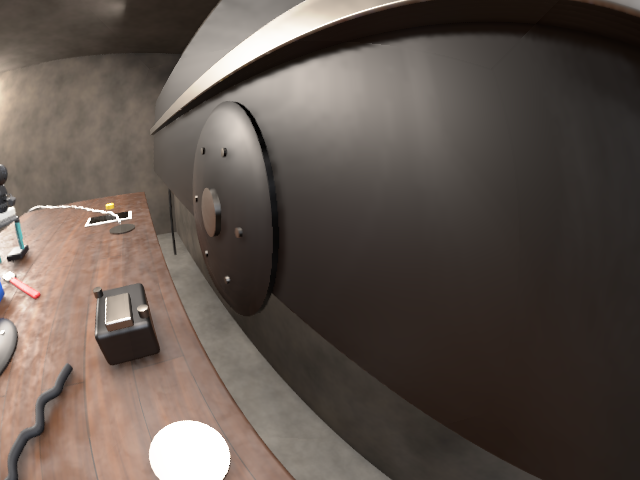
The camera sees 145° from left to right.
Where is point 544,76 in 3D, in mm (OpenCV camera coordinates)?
(136, -99, 87)

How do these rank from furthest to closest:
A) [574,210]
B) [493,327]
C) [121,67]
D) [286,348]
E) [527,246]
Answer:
[121,67]
[286,348]
[493,327]
[527,246]
[574,210]

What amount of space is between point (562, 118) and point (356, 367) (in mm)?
852

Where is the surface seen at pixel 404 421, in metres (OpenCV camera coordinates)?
(0.272, 0.585, 0.638)

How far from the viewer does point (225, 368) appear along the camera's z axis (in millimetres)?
1265

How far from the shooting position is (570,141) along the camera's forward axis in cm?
8.7

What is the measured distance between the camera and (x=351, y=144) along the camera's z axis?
0.715ft

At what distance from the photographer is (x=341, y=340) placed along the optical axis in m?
0.275

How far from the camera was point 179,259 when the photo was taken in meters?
2.431

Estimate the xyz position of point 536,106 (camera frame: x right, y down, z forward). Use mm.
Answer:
(131, -81, 98)

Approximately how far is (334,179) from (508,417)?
10.71 inches

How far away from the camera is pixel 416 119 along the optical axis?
0.165m

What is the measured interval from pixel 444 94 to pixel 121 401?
2.007ft

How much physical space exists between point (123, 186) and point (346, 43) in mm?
3410

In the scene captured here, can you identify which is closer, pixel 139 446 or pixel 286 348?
pixel 139 446

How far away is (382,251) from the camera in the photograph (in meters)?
0.213

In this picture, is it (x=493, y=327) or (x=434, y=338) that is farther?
(x=434, y=338)

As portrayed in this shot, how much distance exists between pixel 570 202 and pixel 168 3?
2.536 metres

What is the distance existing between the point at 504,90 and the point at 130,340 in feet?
2.039

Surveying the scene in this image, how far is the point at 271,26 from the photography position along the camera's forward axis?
22.2 cm

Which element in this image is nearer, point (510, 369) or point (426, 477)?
point (510, 369)

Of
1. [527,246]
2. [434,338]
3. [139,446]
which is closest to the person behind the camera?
[527,246]

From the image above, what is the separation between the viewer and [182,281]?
205.2 cm
